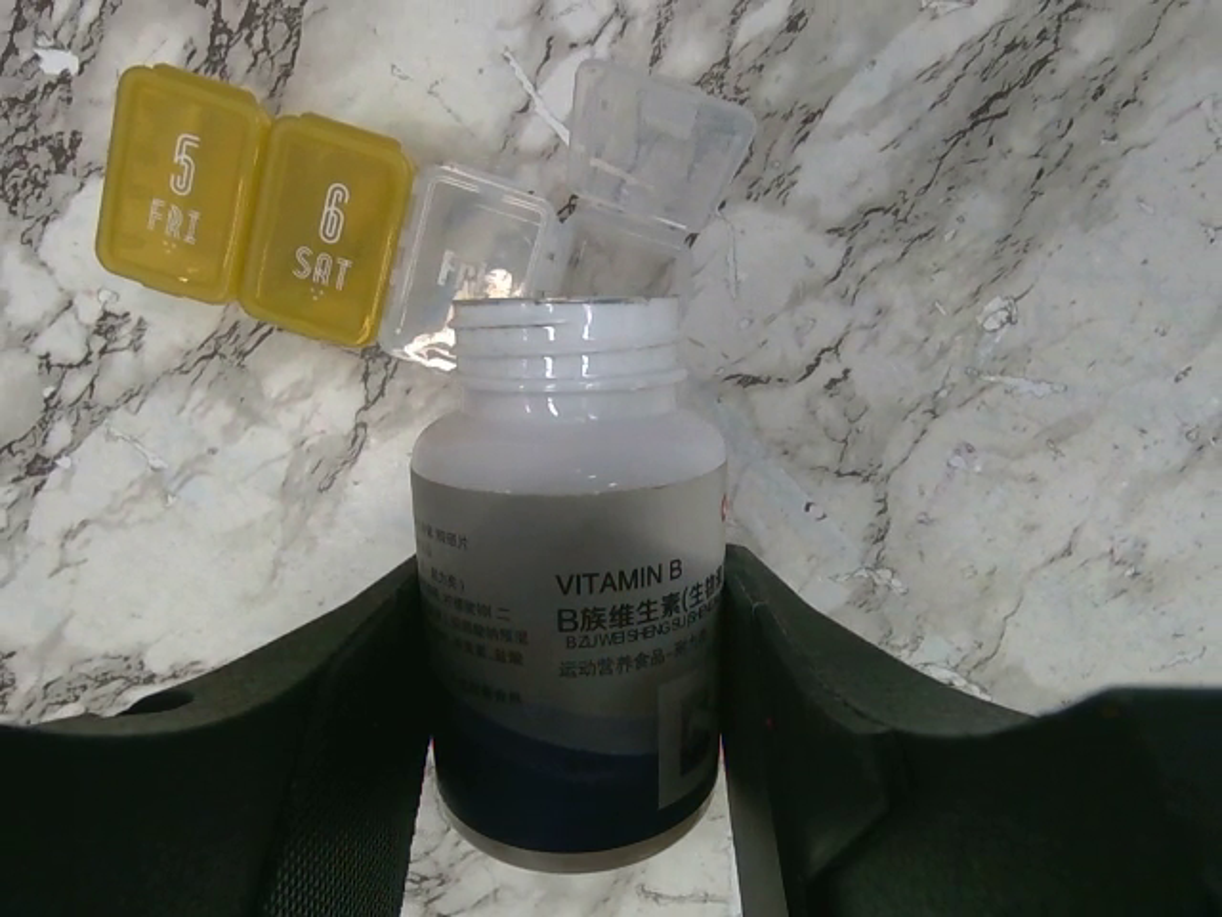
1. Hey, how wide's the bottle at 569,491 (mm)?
around 45 mm
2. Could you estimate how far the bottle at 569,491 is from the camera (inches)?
around 3.9 in
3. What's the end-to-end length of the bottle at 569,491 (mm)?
around 84 mm
